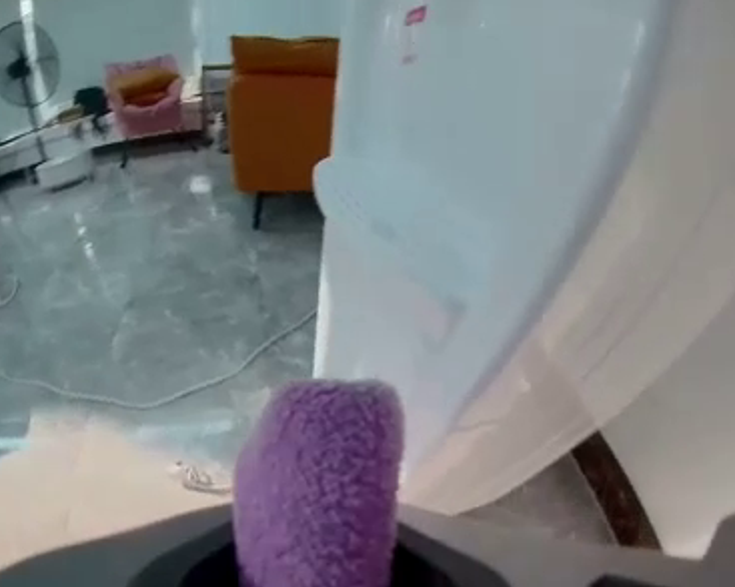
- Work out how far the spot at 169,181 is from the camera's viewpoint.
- roughly 62.7 in
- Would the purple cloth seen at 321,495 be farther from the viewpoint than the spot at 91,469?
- no
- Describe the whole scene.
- A fuzzy purple item is held up close to the camera, in front of a large, glossy white curved surface. Behind it is a room with a shiny grey floor, where a white cable lies across the tiles. Some seats and a fan are at the back of the room.
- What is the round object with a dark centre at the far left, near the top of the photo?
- A fan
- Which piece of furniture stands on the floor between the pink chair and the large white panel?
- An orange chair stands between them.
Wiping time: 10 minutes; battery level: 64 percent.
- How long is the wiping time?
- The wiping time is 10 minutes.
